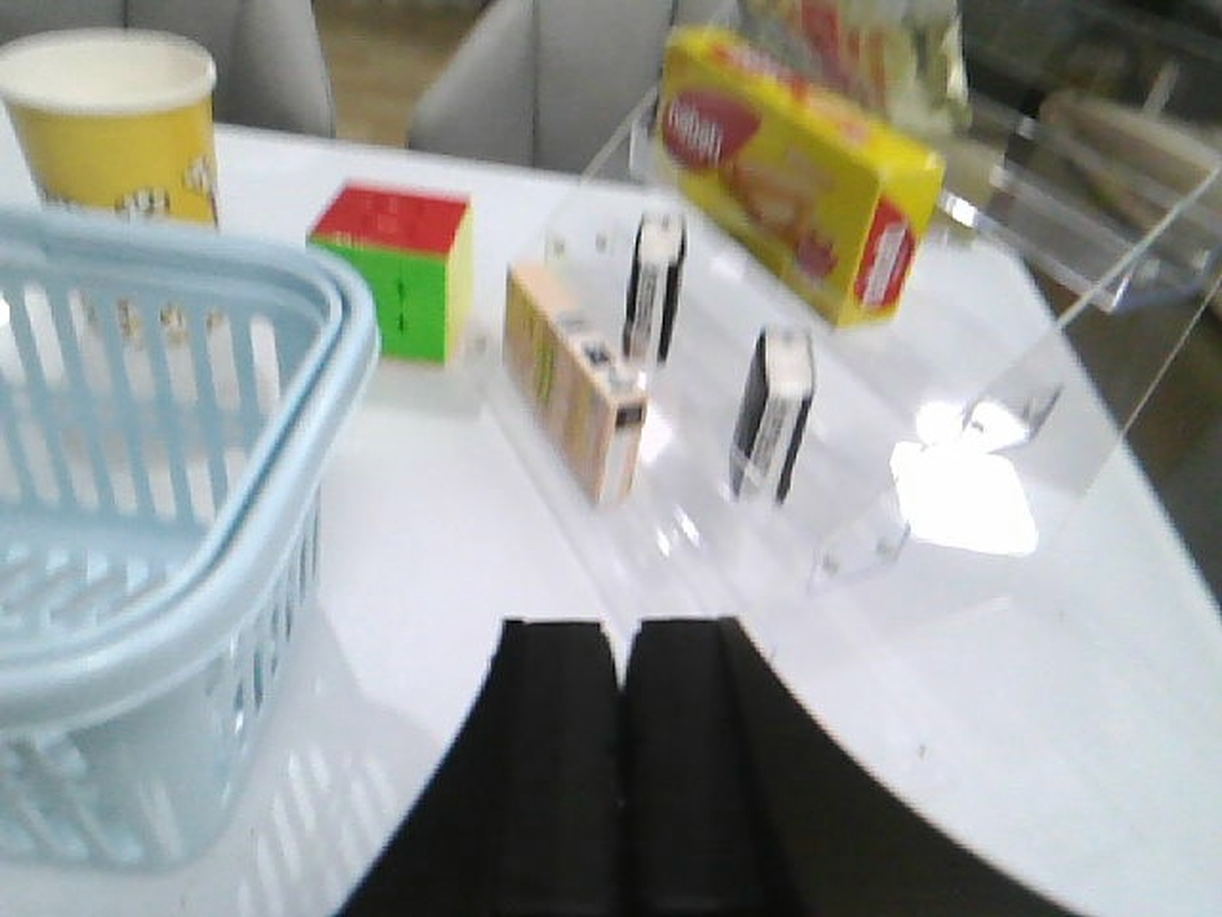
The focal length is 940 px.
Q1. Scanning the image from right to left, is the cube at pixel (401, 237) passed before the popcorn cup?
Options: no | yes
A1. yes

Q2. Listing them right to left as the camera sees them, which should I name first, the popcorn cup or the cube at pixel (401, 237)?
Options: the cube | the popcorn cup
A2. the cube

